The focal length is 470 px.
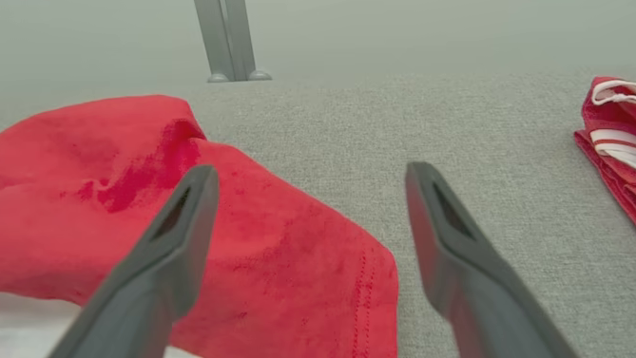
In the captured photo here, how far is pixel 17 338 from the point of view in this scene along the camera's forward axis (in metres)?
0.205

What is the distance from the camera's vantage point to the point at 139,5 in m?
0.700

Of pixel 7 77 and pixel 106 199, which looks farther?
pixel 7 77

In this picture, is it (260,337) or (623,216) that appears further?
(623,216)

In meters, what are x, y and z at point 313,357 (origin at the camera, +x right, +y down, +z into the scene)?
(-0.002, 0.071, 0.195)

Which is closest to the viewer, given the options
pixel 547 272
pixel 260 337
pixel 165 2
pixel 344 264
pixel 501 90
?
pixel 260 337

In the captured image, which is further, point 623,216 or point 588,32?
point 588,32

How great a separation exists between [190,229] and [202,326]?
115 millimetres

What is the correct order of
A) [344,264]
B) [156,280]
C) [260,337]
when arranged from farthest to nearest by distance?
[344,264] → [260,337] → [156,280]

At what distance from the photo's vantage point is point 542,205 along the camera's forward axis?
0.282 metres

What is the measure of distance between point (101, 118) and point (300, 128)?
15.8 centimetres

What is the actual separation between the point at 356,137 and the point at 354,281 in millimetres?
152

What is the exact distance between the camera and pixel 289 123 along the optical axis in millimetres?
370

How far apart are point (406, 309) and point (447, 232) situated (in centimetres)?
15.4

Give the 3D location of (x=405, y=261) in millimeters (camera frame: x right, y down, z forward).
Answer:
(45, 43, 253)

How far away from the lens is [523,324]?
7.3 centimetres

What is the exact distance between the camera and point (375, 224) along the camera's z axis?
273 millimetres

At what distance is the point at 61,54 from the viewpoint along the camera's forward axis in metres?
0.753

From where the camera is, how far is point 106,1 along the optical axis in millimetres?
697

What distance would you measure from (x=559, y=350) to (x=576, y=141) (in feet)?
0.983

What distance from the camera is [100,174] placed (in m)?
0.229

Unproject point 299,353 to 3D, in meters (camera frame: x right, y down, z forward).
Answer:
(-0.008, 0.069, 0.193)

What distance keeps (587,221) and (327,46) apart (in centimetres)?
53.7
